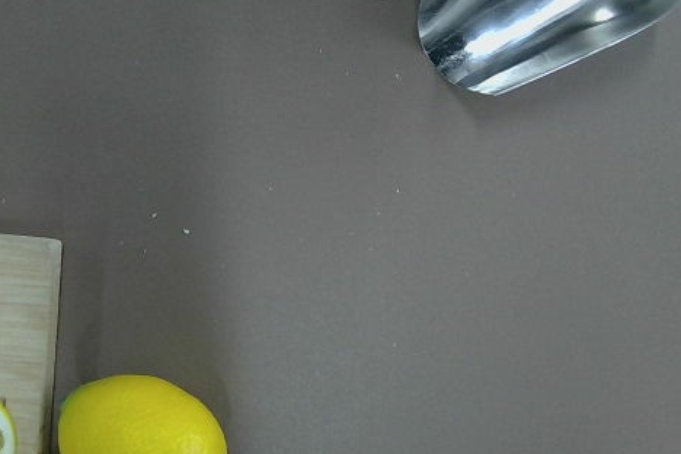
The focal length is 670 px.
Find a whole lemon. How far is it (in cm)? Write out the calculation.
Position in the image: (144, 447)
Edges: (60, 451), (226, 451)
Apparent size = 226 - 60 = 166 px
Real size ≈ 8.1 cm
Depth = focal length * real size / apparent size = 670 * 8.1 / 166 = 32.7 cm
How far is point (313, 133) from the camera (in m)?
0.370
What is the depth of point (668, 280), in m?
0.385
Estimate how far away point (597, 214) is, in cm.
38.1
